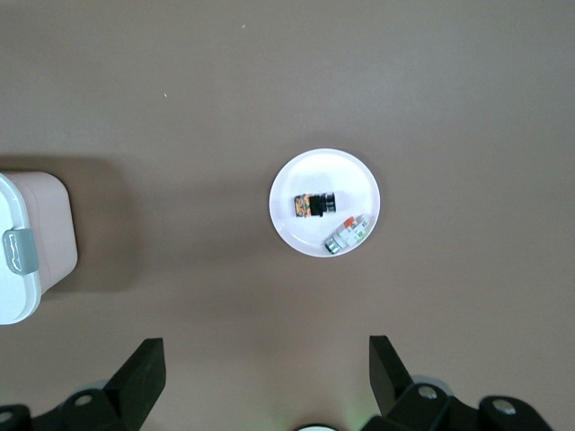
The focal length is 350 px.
Which side would I find the white plate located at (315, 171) on relative to my fingers, left or right?

Right

Do you know how far the fingertips are from the orange switch, in millimetres?

Roughly 422 mm

In the robot's wrist image, does the tool tip move up or down to aim at the white plate?

Up

Is the gripper going to be short of the white plate even after moving 910 mm in the direction it points? (Y/N)

N

